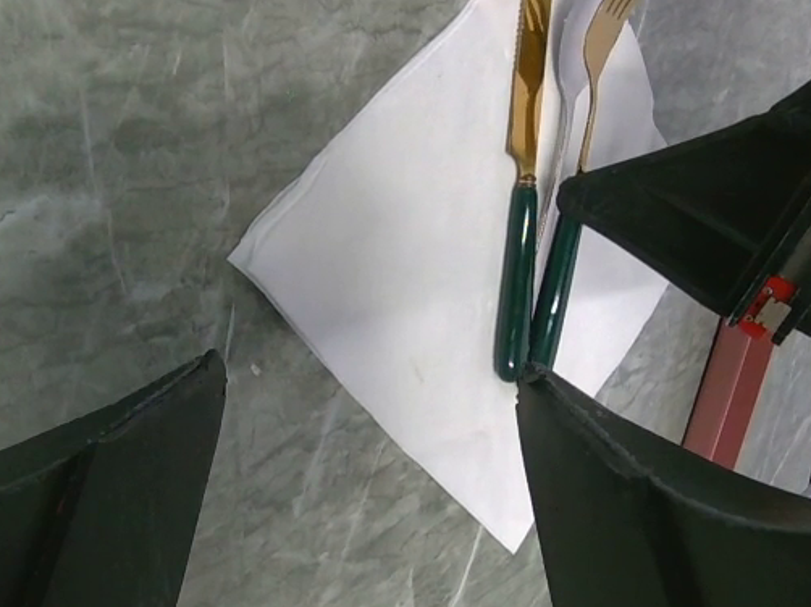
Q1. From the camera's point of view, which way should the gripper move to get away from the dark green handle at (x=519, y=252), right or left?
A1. left

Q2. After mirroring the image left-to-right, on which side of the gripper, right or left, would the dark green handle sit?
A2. left

